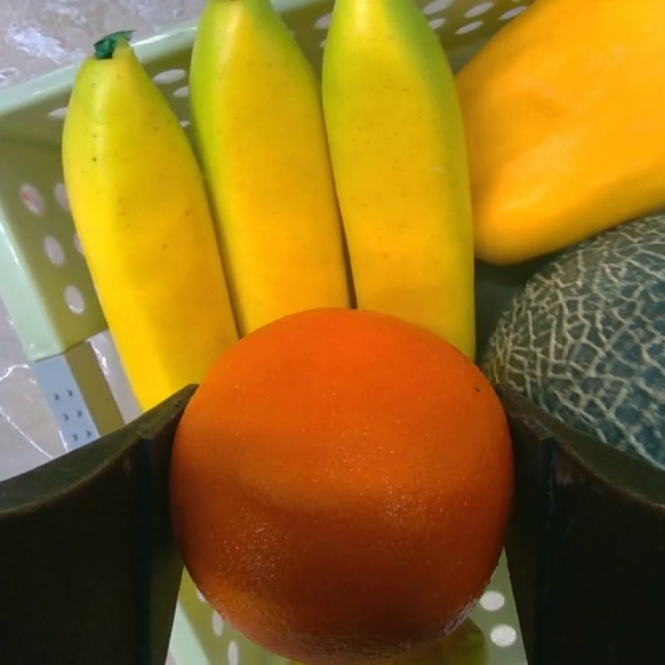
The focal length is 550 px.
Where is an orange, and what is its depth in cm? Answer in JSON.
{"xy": [342, 460], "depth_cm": 9.5}
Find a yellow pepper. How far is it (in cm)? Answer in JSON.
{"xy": [592, 97], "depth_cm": 14.0}
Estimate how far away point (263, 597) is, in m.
0.094
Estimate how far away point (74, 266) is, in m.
0.155
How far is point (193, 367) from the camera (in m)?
0.150
